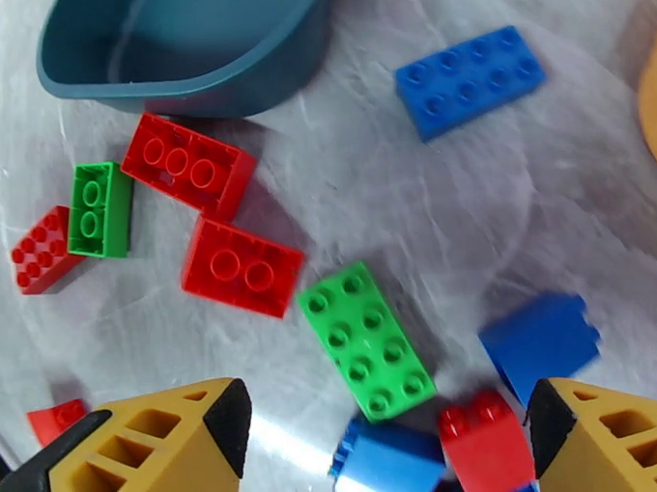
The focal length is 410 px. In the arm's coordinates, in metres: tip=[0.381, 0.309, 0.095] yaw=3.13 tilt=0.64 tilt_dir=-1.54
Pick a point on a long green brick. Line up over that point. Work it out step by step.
Long green brick: at (367, 351)
Spot straight below the gripper: (396, 353)
Error right in the picture ≈ -0.011 m
Error up in the picture ≈ 0.000 m
Picture right, in the arm's axes = (cos(yaw), sin(yaw)) = (cos(3.13), sin(3.13)) = (-1.000, 0.012)
Picture up, in the arm's axes = (-sin(yaw), cos(yaw)) = (-0.012, -1.000)
Move = error right · picture right + error up · picture up = -0.011 · (-1.000, 0.012) + 0.000 · (-0.012, -1.000) = (0.011, 0.000) m
Goal = tip + move = (0.381, 0.309) + (0.011, 0.000) = (0.392, 0.309) m
Length of the move = √(0.011² + 0.000²) = 0.011 m
Lined up to begin with (within 0.02 m)? 0.011 < 0.02, so yes
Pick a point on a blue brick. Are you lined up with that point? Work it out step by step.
Blue brick: at (543, 343)
Spot straight below the gripper: (396, 353)
Error right in the picture ≈ 0.057 m
Error up in the picture ≈ 0.003 m
Picture right, in the arm's axes = (cos(yaw), sin(yaw)) = (cos(3.13), sin(3.13)) = (-1.000, 0.012)
Picture up, in the arm's axes = (-sin(yaw), cos(yaw)) = (-0.012, -1.000)
Move = error right · picture right + error up · picture up = 0.057 · (-1.000, 0.012) + 0.003 · (-0.012, -1.000) = (-0.057, -0.002) m
Goal = tip + move = (0.381, 0.309) + (-0.057, -0.002) = (0.324, 0.307) m
Length of the move = √((-0.057)² + (-0.002)²) = 0.057 m
Lined up (within 0.02 m)? 0.057 ≥ 0.02, so no
